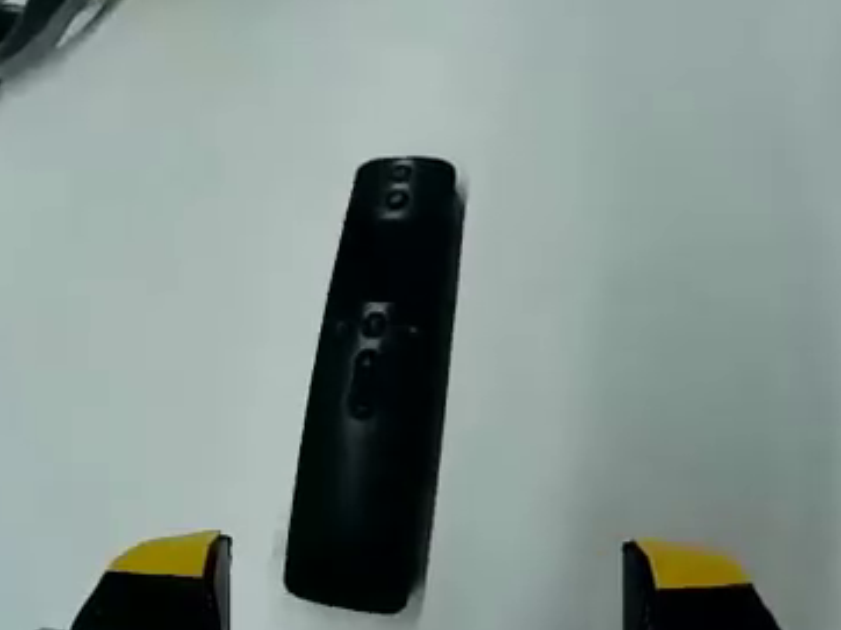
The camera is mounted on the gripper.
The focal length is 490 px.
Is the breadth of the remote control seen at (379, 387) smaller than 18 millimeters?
no
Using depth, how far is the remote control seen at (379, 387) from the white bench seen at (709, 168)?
approx. 160 millimeters
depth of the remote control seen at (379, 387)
approx. 146 millimeters
